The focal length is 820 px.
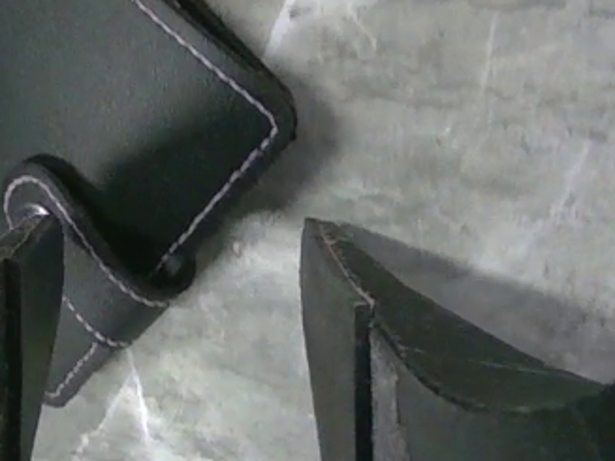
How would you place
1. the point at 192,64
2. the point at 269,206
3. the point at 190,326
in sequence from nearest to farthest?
the point at 192,64, the point at 269,206, the point at 190,326

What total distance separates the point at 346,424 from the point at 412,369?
2.1 centimetres

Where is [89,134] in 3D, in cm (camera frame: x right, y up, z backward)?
(-4.1, 1.8, -14.7)

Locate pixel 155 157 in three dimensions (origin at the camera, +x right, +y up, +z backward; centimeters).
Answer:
(-2.8, 1.3, -14.5)

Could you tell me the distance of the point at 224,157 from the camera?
0.141m

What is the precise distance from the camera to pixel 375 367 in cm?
8.5

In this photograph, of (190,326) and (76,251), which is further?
(190,326)

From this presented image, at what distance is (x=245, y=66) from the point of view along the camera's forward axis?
13.5cm

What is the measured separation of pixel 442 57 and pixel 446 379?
0.068 meters

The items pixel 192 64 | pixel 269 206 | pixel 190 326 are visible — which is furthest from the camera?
pixel 190 326

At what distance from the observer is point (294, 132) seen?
0.138m

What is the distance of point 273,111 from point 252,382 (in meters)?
0.067

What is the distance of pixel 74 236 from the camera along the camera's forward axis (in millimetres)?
153

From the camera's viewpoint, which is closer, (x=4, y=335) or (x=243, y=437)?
(x=4, y=335)

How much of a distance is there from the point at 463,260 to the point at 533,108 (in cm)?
3.0

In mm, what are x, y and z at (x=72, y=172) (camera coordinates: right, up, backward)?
(-45, 11, -152)

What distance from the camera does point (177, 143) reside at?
0.142m

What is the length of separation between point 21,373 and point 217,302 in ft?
0.208

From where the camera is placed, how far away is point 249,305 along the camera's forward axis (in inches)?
6.65

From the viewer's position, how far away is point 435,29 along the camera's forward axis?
130 millimetres

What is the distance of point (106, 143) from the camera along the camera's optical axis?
147 millimetres

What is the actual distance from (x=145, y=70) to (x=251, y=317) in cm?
5.8

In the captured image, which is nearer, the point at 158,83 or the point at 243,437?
the point at 158,83
